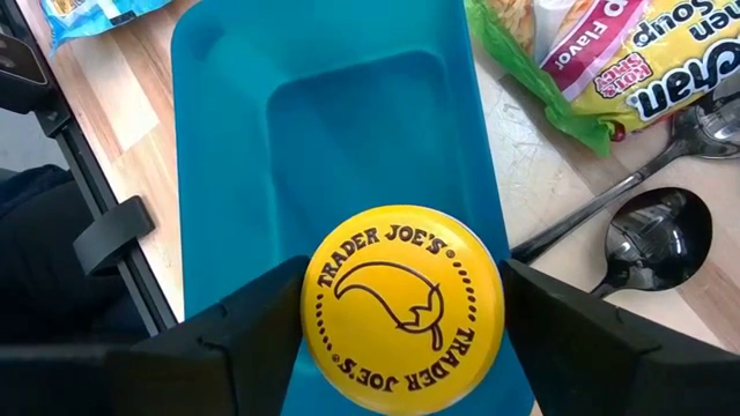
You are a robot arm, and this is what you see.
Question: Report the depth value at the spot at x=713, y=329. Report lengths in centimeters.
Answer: 16.6 centimeters.

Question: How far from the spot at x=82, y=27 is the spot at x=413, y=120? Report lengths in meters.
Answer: 0.224 meters.

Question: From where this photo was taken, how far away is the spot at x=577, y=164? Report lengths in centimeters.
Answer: 18.6 centimeters.

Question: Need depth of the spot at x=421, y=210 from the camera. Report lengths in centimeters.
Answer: 8.7 centimeters.

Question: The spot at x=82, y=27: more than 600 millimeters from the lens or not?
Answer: No.

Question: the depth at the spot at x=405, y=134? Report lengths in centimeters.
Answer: 20.7 centimeters.

